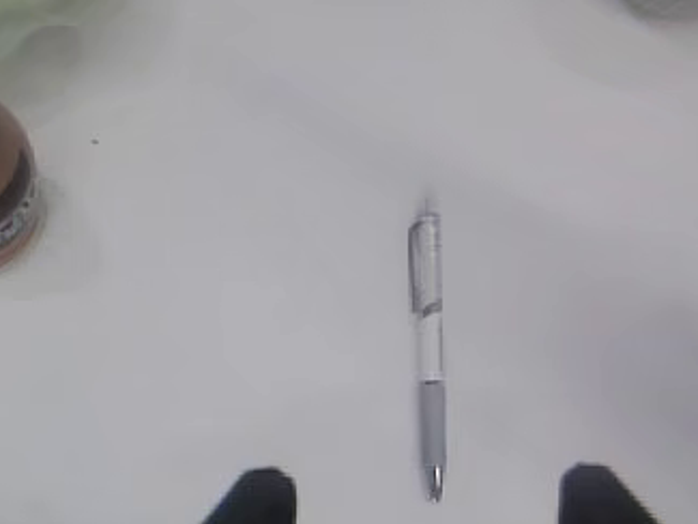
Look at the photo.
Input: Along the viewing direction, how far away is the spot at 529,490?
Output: That's 50.0 cm.
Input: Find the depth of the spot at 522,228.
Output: Close to 53.4 cm.
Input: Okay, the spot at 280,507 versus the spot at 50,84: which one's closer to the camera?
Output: The spot at 280,507, I think.
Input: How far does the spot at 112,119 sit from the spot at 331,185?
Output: It comes to 10.7 cm.
